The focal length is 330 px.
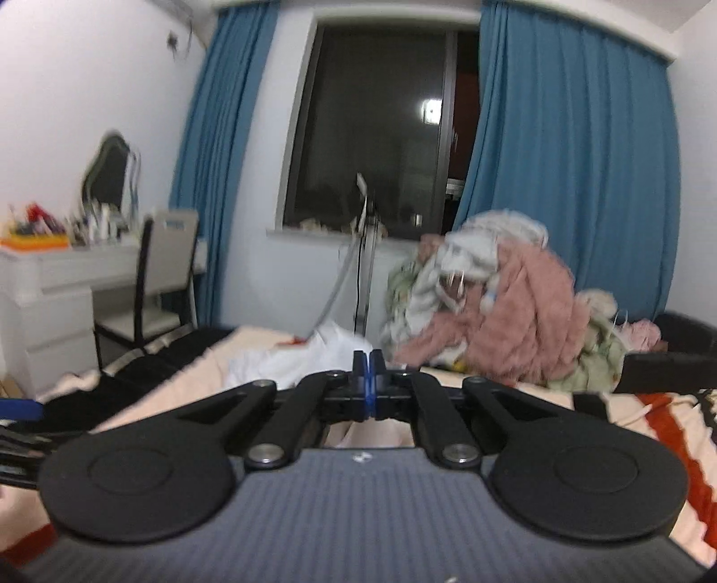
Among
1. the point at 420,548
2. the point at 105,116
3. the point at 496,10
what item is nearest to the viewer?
the point at 420,548

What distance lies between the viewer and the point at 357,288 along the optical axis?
162.2cm

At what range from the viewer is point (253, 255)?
6.275 ft

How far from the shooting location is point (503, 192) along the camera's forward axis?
1.53 metres

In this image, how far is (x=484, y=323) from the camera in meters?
1.07

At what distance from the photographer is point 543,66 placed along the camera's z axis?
4.520ft

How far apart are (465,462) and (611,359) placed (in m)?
1.36

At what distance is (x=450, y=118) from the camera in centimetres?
171.2

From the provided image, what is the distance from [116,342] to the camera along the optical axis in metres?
1.12

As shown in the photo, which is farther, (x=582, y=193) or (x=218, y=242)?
(x=218, y=242)

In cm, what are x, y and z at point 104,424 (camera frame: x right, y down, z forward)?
(-34.1, 19.2, 30.6)

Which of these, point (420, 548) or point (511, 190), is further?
point (511, 190)

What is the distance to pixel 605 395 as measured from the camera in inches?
21.13

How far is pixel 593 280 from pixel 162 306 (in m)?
2.51

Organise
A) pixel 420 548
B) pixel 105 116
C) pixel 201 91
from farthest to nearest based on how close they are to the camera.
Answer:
pixel 201 91 > pixel 105 116 > pixel 420 548

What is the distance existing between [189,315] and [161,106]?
1.28m

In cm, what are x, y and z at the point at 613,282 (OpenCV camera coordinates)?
(135.8, 2.5, 145.4)

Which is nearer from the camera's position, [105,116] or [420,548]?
[420,548]

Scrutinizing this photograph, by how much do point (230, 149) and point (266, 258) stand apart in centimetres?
72.1

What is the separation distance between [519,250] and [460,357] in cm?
44.8

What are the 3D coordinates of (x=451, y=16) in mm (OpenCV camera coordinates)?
(525, -1590, 1517)

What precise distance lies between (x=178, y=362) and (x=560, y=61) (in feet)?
7.08

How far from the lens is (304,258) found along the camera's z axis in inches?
72.75
